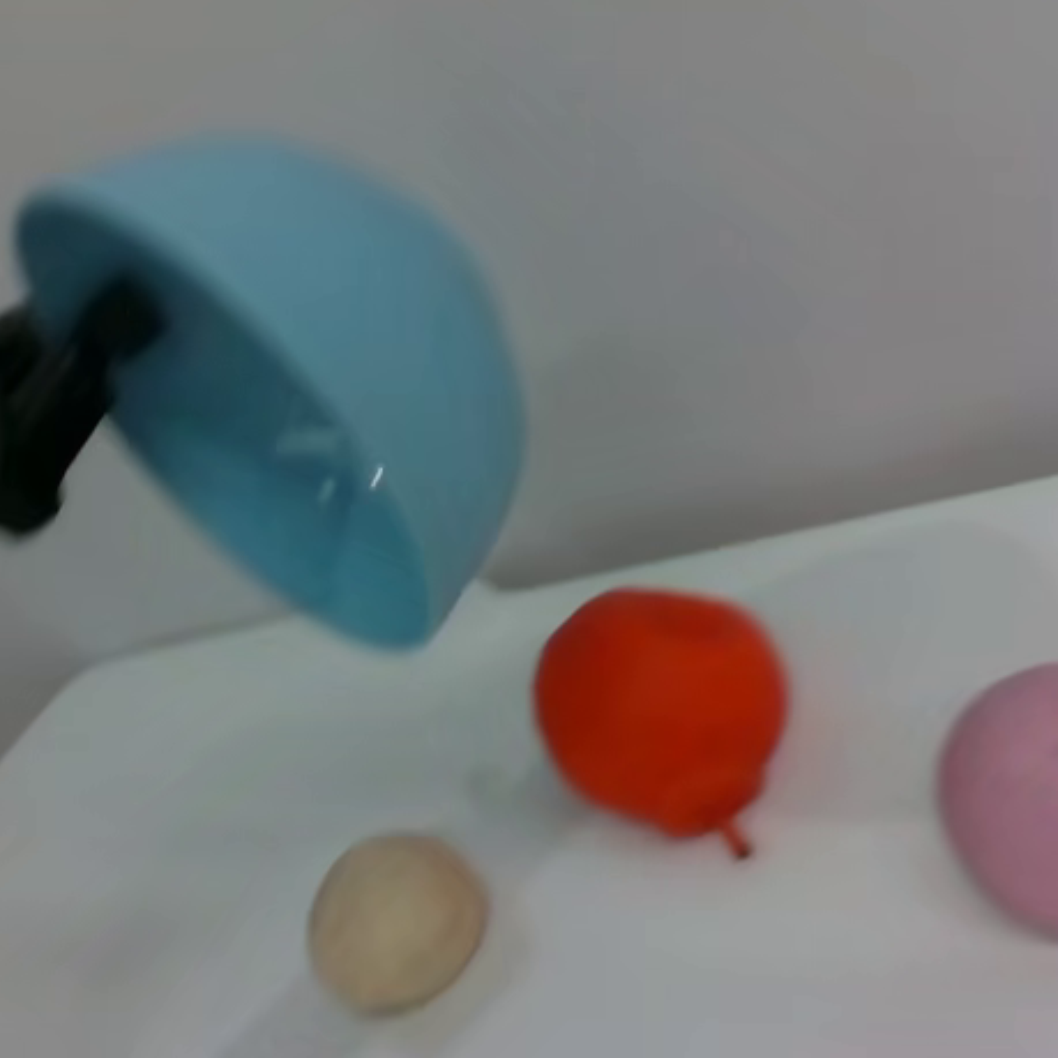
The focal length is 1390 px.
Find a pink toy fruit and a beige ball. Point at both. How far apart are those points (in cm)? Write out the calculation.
Pink toy fruit: pixel (1052, 759), depth ≈ 33.5 cm
Beige ball: pixel (402, 907), depth ≈ 45.5 cm
Offset in the image plane ≈ 17.3 cm
Depth offset = 45.5 - 33.5 = 12.0 cm
Total distance = √(offset in the image plane² + depth offset²) = √(17.3² + 12.0²) = 21.1 cm
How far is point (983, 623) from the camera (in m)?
0.453
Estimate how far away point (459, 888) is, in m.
0.469
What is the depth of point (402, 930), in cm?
45.2
